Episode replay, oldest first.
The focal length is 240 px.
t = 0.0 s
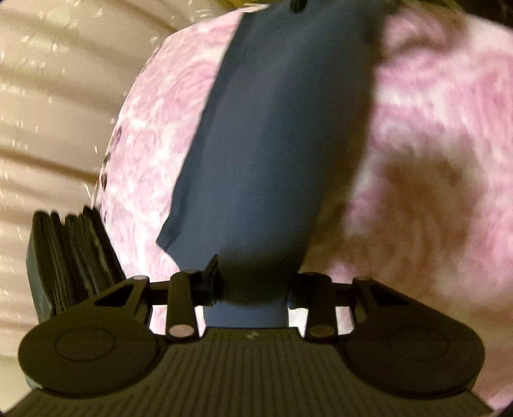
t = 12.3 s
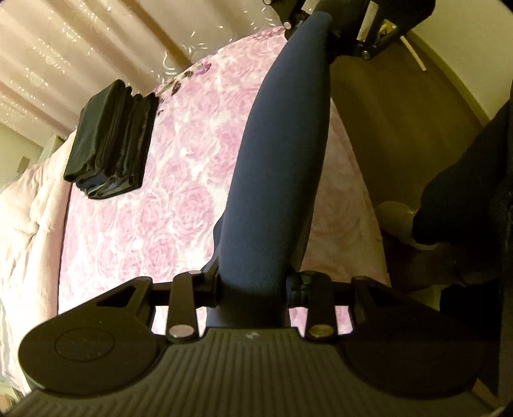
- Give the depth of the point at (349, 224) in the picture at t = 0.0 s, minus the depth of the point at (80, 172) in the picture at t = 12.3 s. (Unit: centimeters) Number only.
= -35.9
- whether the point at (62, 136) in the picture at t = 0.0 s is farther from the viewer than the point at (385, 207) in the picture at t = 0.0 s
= yes
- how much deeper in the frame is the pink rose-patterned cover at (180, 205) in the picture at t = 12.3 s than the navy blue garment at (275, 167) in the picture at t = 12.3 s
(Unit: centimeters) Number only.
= 39.9
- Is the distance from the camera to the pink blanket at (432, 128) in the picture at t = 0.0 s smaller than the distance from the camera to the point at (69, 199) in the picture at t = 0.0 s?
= yes
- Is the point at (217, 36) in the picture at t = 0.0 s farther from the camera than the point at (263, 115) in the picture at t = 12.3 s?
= yes
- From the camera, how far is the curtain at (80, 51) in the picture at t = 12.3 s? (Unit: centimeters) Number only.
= 84.3
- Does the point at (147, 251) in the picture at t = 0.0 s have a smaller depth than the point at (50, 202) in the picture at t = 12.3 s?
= yes
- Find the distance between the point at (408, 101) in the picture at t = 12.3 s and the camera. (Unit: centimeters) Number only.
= 90.2
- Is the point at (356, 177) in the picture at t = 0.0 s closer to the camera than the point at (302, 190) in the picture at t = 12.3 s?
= no
